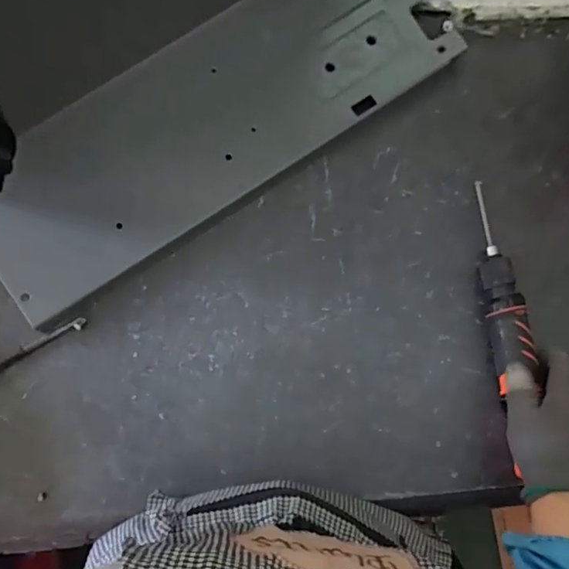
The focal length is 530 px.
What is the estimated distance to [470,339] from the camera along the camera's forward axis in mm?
560

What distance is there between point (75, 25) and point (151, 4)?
0.244 ft

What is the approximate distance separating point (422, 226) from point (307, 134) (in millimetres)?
151

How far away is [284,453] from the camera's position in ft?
1.727

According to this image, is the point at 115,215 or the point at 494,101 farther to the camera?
the point at 494,101

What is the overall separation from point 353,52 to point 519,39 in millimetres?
187

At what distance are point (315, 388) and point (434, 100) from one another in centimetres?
33.1

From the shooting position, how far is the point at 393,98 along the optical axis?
603 millimetres

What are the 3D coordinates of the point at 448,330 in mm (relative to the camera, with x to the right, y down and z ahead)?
(176, 55, 563)

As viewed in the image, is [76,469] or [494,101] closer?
[76,469]

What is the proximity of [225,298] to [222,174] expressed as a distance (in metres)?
0.121

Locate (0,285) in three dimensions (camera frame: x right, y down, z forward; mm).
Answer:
(-270, 11, 550)

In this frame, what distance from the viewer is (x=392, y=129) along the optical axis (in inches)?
24.00

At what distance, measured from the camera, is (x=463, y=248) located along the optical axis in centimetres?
58.4

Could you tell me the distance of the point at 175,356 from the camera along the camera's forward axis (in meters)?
0.547

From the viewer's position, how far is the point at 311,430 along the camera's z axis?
1.753 ft

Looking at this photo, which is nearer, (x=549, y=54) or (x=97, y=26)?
(x=97, y=26)

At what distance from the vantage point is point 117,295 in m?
0.560

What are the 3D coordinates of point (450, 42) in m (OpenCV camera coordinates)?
(0.174, -0.232, 0.613)

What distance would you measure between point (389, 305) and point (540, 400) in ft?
0.590

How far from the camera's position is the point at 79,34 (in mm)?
536
